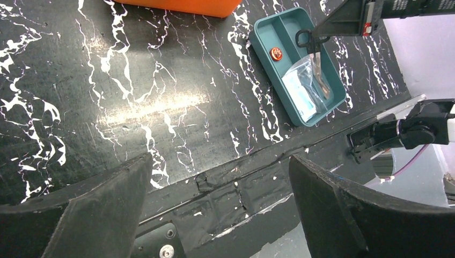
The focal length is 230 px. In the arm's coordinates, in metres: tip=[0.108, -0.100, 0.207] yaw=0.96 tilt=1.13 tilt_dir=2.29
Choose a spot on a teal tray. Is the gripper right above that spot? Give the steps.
Teal tray: at (277, 28)
Going straight down, the gripper lands at: (157, 168)
Gap right in the image ≈ 0.213 m
Gap up in the image ≈ 0.276 m
Image right, in the arm's axes = (cos(yaw), sin(yaw)) = (cos(0.96), sin(0.96)) = (0.574, 0.819)
Image up, in the arm's axes = (-sin(yaw), cos(yaw)) = (-0.819, 0.574)
Move = gap right * image right + gap up * image up = 0.213 * (0.574, 0.819) + 0.276 * (-0.819, 0.574) = (-0.104, 0.333) m
New position = tip + move = (0.108, -0.100) + (-0.104, 0.333) = (0.004, 0.233) m
Length of the move = sqrt((-0.104)^2 + 0.333^2) = 0.349 m
Lined up (within 0.02 m)? 0.349 >= 0.02, so no
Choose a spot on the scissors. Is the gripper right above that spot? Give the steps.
Scissors: at (315, 42)
Going straight down, the gripper lands at: (157, 168)
Gap right in the image ≈ 0.270 m
Gap up in the image ≈ 0.239 m
Image right, in the arm's axes = (cos(yaw), sin(yaw)) = (cos(0.96), sin(0.96)) = (0.574, 0.819)
Image up, in the arm's axes = (-sin(yaw), cos(yaw)) = (-0.819, 0.574)
Move = gap right * image right + gap up * image up = 0.270 * (0.574, 0.819) + 0.239 * (-0.819, 0.574) = (-0.041, 0.358) m
New position = tip + move = (0.108, -0.100) + (-0.041, 0.358) = (0.067, 0.258) m
Length of the move = sqrt((-0.041)^2 + 0.358^2) = 0.360 m
Lined up (within 0.02 m)? 0.360 >= 0.02, so no
